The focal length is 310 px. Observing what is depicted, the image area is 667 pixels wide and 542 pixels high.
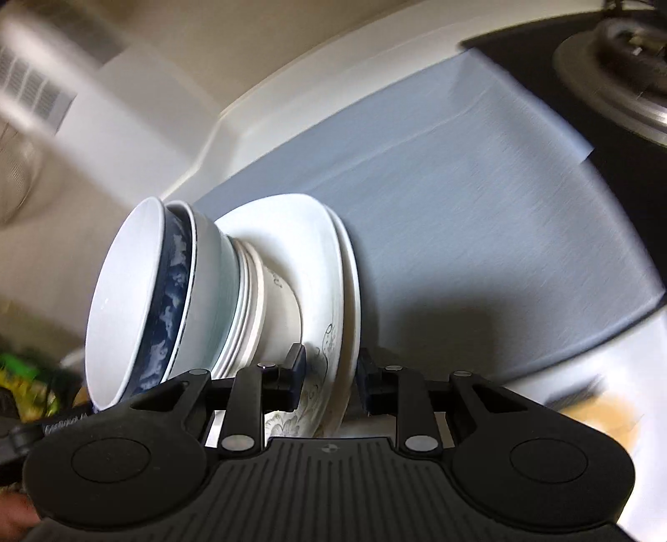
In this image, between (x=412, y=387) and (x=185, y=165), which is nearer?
(x=412, y=387)

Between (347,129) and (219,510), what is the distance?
1.104 feet

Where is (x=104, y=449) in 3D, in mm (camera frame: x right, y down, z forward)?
(-47, 35, 44)

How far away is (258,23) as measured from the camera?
0.330 meters

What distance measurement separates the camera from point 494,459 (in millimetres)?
48

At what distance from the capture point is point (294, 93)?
16.73 inches

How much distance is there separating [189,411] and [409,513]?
5.6cm

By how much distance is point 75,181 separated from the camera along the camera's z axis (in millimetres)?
339

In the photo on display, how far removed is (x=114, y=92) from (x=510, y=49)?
0.480 meters

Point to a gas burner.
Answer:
(617, 71)

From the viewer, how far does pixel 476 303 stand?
0.534 ft

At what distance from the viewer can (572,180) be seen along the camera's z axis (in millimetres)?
143

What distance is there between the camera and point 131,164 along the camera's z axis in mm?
362

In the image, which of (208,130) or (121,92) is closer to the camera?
(121,92)

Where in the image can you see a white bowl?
(125, 300)

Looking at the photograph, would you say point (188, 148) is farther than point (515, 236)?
Yes

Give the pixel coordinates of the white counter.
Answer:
(625,375)

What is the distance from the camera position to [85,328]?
1.041 ft

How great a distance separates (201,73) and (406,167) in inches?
15.26

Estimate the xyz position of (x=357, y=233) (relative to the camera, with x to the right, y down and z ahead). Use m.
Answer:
(0.021, -0.035, 0.236)

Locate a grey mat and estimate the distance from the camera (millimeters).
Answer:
(480, 200), 188 millimeters
